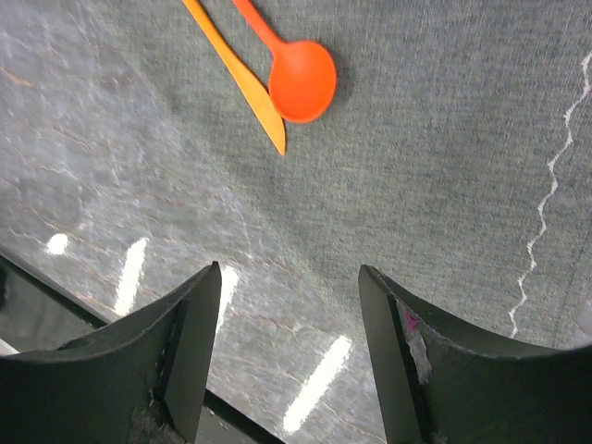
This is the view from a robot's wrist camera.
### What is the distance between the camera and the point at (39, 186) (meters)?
0.321

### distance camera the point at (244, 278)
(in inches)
10.8

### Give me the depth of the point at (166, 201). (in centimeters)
27.5

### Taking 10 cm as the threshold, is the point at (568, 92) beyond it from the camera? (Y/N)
Y.

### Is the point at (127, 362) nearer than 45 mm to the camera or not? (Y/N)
N.

